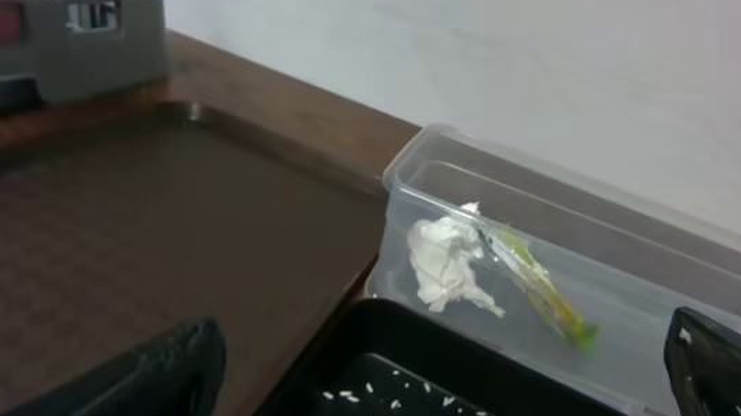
To grab the black tray seen at 376,340, do I steer left or right?
left
Could you estimate how far the black tray seen at 376,340 is from the camera?
289 mm
